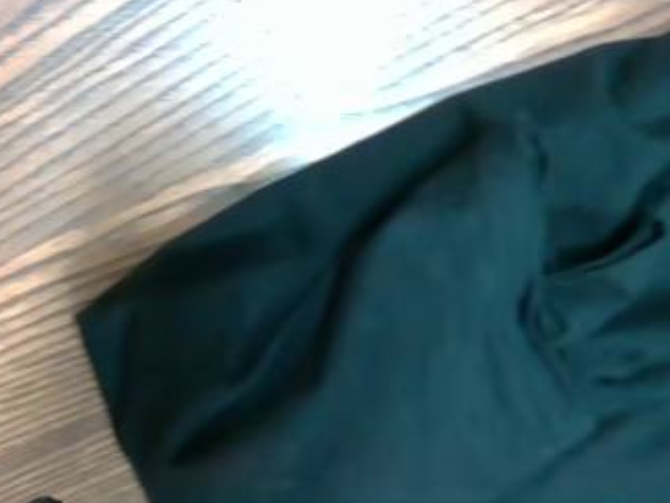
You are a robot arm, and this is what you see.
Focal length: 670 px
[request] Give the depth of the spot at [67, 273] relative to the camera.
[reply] It's 27.9 centimetres away.
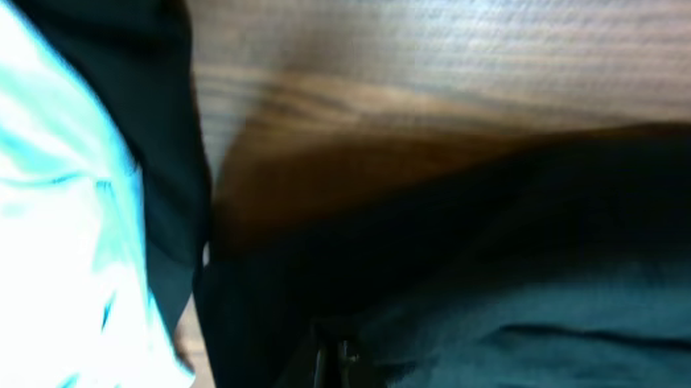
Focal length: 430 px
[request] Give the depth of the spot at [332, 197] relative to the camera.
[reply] It's 18.7 centimetres away.
